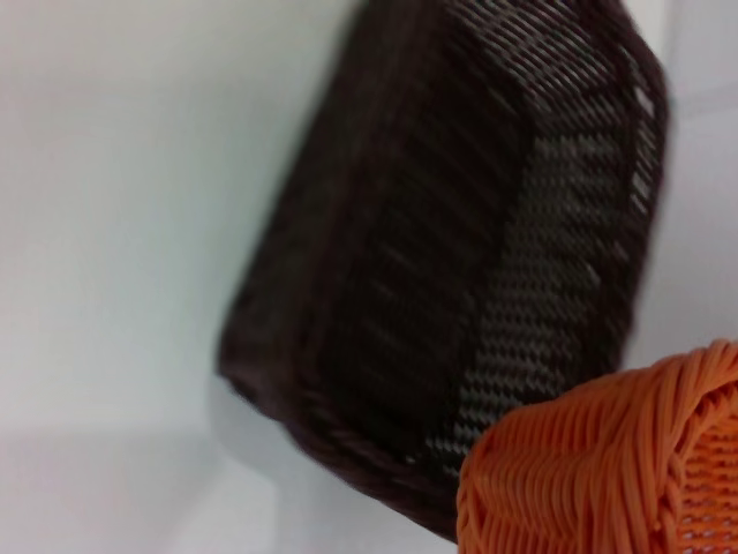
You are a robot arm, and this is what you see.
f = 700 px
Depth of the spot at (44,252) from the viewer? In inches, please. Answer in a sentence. In this image, the depth of the spot at (44,252) is roughly 10.6 inches.
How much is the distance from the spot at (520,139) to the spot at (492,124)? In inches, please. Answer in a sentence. The segment joining the spot at (520,139) and the spot at (492,124) has a length of 1.1 inches.
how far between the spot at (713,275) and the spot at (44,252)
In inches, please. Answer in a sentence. Going straight from the spot at (713,275) to the spot at (44,252) covers 22.3 inches.
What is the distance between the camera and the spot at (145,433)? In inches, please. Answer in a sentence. The estimated depth of the spot at (145,433) from the camera is 11.5 inches.
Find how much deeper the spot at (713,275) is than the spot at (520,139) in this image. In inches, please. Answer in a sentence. The additional distance from the camera to the spot at (713,275), beyond the spot at (520,139), is 6.7 inches.
